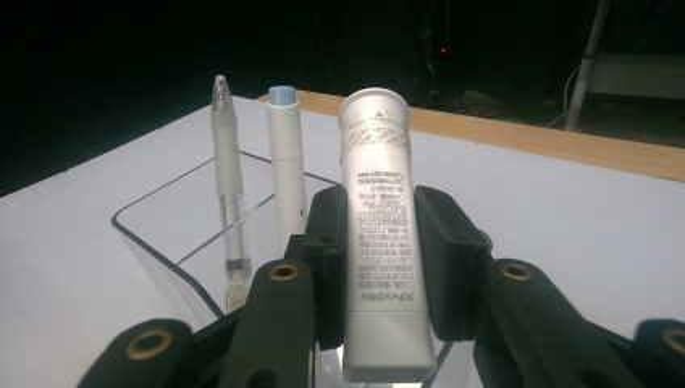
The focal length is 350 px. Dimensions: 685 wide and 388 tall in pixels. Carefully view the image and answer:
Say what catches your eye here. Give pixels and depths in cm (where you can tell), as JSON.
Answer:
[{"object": "white tube", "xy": [380, 235]}, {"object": "translucent pen", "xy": [226, 186], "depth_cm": 16.2}]

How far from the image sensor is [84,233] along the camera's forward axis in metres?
0.306

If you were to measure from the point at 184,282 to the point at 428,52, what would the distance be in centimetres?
187.9

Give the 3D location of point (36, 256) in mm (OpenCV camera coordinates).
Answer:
(-252, 52, 287)

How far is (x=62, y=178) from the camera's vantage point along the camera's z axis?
0.399 m

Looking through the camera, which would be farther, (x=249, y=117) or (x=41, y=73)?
(x=41, y=73)

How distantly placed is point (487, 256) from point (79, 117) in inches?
30.31

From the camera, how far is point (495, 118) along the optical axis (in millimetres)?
1811

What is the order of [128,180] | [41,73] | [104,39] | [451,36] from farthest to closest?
[451,36]
[104,39]
[41,73]
[128,180]

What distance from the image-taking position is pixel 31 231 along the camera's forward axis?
31.7 centimetres

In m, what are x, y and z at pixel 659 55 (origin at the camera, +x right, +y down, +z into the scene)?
(1.097, -0.477, 1.209)

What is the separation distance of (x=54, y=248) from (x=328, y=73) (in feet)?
4.194

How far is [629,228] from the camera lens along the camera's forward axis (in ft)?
0.761

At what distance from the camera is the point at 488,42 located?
1667 mm

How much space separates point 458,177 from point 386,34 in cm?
134.9

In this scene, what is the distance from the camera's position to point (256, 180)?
0.166 m

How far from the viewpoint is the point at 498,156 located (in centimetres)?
32.3
